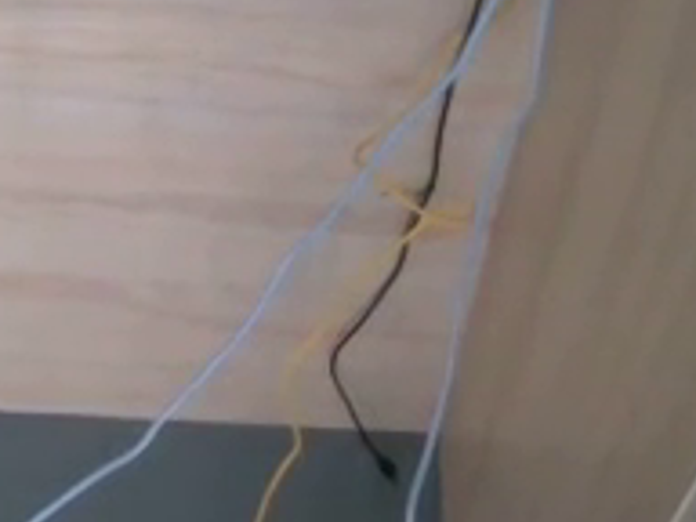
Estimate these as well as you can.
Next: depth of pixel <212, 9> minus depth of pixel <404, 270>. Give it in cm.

-17.9 cm

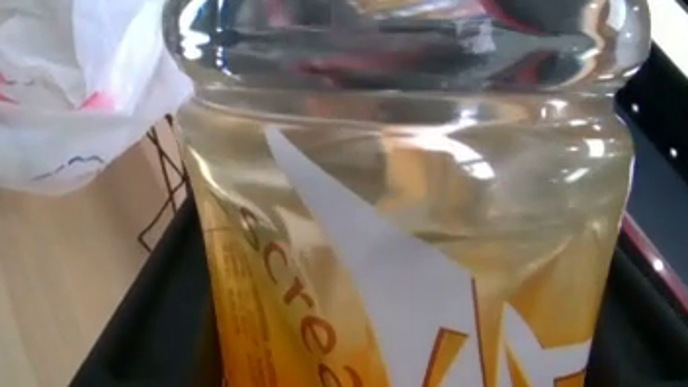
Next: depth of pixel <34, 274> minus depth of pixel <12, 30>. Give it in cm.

-10.3 cm

